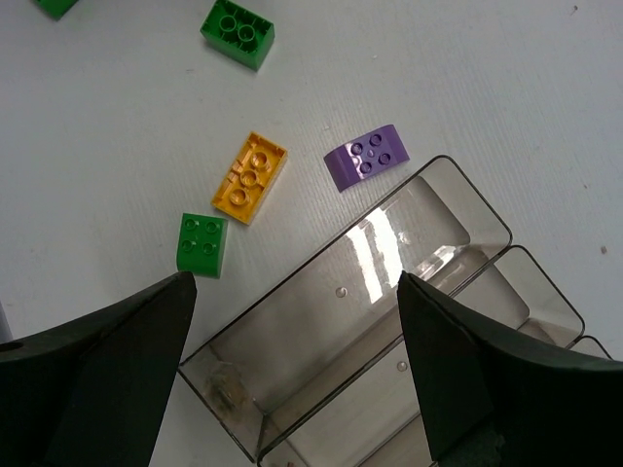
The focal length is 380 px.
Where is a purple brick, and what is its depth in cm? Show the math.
Position in the image: (375, 151)
Edge pixels: (331, 173), (400, 140)
Apparent size = sqrt((400 - 331)^2 + (173 - 140)^2) = 76 px
True size ≈ 6.0 cm
Depth = focal length * true size / apparent size = 380 * 6.0 / 76 = 30.0 cm
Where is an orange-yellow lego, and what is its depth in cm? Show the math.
Position in the image: (256, 167)
Edge pixels: (229, 214), (271, 142)
Apparent size = sqrt((271 - 229)^2 + (214 - 142)^2) = 83 px
True size ≈ 6.4 cm
Depth = focal length * true size / apparent size = 380 * 6.4 / 83 = 29.3 cm
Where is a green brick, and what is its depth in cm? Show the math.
Position in the image: (240, 34)
Edge pixels: (207, 16), (268, 49)
Apparent size = sqrt((268 - 207)^2 + (49 - 16)^2) = 69 px
True size ≈ 5.2 cm
Depth = focal length * true size / apparent size = 380 * 5.2 / 69 = 28.6 cm
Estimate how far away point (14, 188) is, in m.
0.30
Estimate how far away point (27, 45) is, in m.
0.30
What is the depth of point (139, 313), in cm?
10.3
